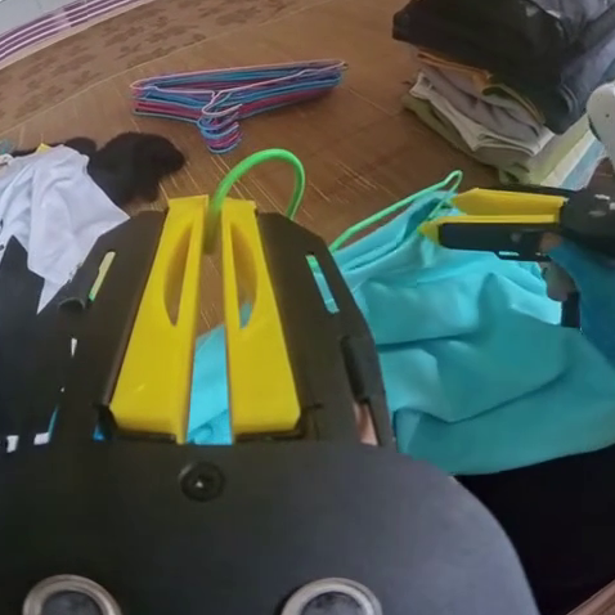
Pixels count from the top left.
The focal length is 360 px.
What is the true 3D distance from point (503, 94) to point (411, 117)? In centimetres, please. Roughly is fine. Digits only. -> 24
From where this photo was taken, how far away is point (7, 319)? In centimetres, please. Roughly is fine. Digits only. -> 41
Looking at this photo, what's the depth of point (3, 8)? In centimetres, please. Roughly is fine. Digits only. -> 97
Which one's nearer, point (391, 126) or point (503, 94)? -> point (503, 94)
